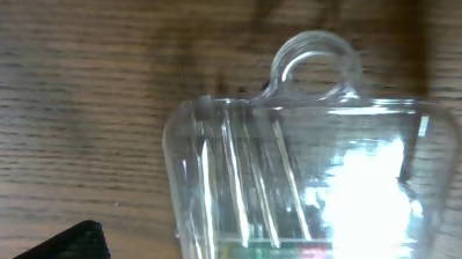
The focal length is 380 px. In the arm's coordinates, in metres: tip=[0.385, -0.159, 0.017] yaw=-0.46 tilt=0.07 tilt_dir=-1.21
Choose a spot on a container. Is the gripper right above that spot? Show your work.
Container: pixel (309, 174)
Going straight down, the gripper lands at: (281, 185)
Offset right in the picture ~ 0.009 m
Offset up in the picture ~ 0.004 m
Picture right, in the arm's axes = (cos(yaw), sin(yaw)) = (cos(-0.46), sin(-0.46)) = (0.896, -0.444)
Picture up, in the arm's axes = (-sin(yaw), cos(yaw)) = (0.444, 0.896)
Move = offset right * picture right + offset up * picture up = 0.009 * (0.896, -0.444) + 0.004 * (0.444, 0.896) = (0.010, 0.000) m
Goal = tip + move = (0.385, -0.159) + (0.010, 0.000) = (0.395, -0.159) m
Distance to move = sqrt(0.010**2 + 0.000**2) = 0.010 m
Lined up (within 0.02 m)? 0.010 < 0.02, so yes
